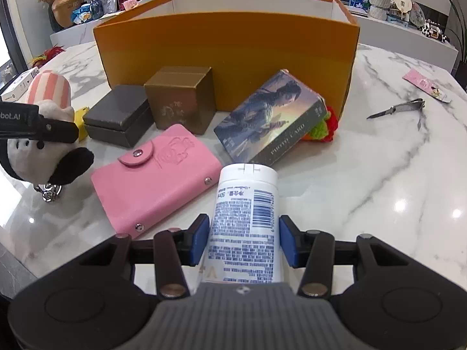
After rotating this photo by 180 degrees, is the white tube to the right or left of the pink wallet?
left
After exchanging the two side halves of this picture, would the right half contain the part of the dark grey case @ <119, 117>?
yes
If your gaze crosses the photo side to side and lands on the white tube earlier than the pink wallet, which edge is it heading toward, left or right?
left
